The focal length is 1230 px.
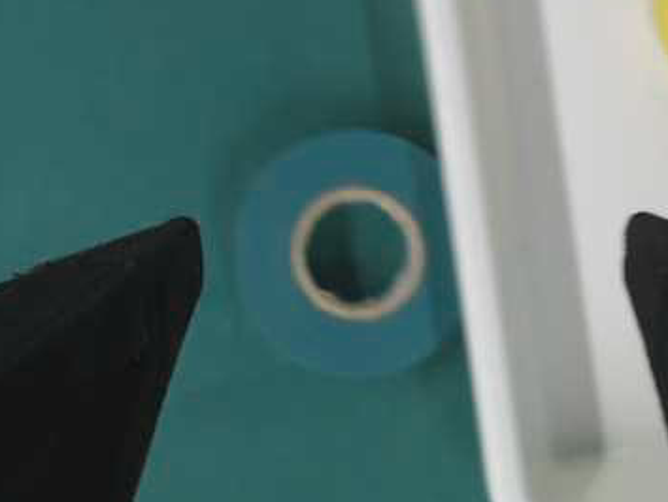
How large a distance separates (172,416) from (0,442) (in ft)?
0.864

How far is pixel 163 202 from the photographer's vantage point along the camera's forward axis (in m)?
0.360

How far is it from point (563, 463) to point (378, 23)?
14.1 centimetres

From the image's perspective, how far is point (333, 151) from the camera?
34.5 cm

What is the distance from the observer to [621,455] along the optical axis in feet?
1.189

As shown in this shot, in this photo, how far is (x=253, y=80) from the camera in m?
0.359

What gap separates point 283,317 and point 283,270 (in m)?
0.013

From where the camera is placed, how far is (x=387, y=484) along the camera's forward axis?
36.4 centimetres

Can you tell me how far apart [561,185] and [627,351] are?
54 millimetres

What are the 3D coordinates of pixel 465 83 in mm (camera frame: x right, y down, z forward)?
(34, -44, 320)

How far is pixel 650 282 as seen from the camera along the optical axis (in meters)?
0.141

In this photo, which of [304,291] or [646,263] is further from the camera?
[304,291]

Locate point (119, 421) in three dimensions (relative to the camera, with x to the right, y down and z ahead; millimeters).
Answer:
(-23, 18, 133)

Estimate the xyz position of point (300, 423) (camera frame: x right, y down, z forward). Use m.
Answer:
(-0.010, 0.051, 0.363)

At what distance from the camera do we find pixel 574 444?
14.30 inches

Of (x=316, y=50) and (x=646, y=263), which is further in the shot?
(x=316, y=50)

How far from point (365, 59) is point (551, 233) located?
76mm

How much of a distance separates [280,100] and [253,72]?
11 millimetres

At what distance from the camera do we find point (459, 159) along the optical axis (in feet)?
1.053

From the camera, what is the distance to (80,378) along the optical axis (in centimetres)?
11.7

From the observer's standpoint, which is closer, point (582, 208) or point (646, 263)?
point (646, 263)
